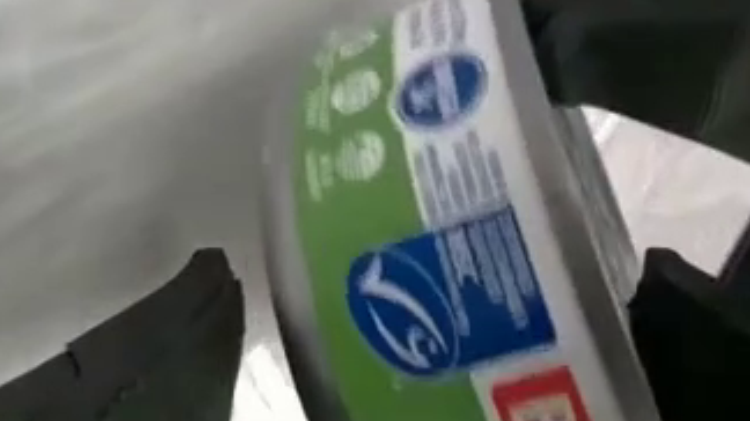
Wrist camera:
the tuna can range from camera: 3.3 in
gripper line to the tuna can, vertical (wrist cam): up: 0.7 in
